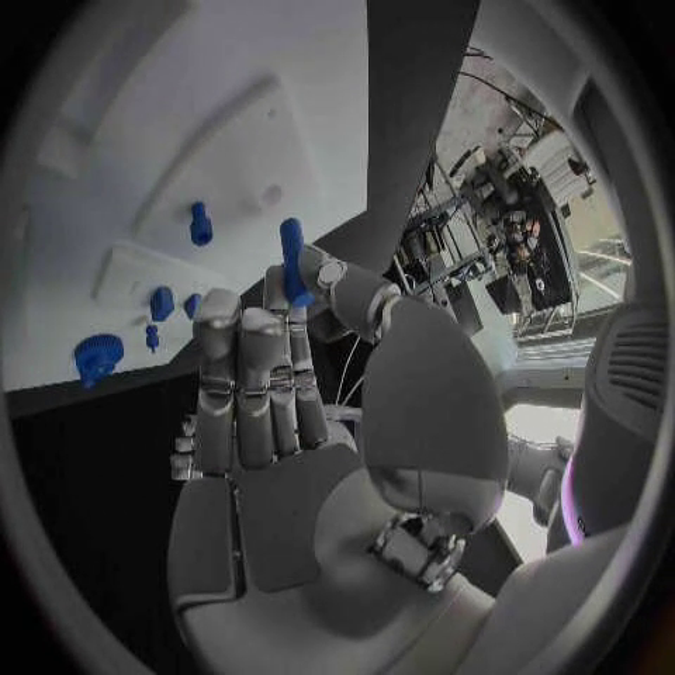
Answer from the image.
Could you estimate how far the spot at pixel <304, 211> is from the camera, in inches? The camera is separated from the spot at pixel <304, 211> by 6.4 in.
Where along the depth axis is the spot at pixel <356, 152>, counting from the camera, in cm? The spot at pixel <356, 152> sits 12.5 cm from the camera.
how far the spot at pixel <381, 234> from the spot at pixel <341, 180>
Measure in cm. Taking depth into account, the spot at pixel <381, 234> and the spot at pixel <341, 180> are 17.4 cm apart.
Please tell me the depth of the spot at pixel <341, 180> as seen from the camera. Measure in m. The distance between the lens and the spot at pixel <341, 180> is 0.149 m.
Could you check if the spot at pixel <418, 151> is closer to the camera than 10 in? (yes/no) yes
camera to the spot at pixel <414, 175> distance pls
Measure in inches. Measured from the camera, the spot at pixel <414, 175> is 7.1 in away.
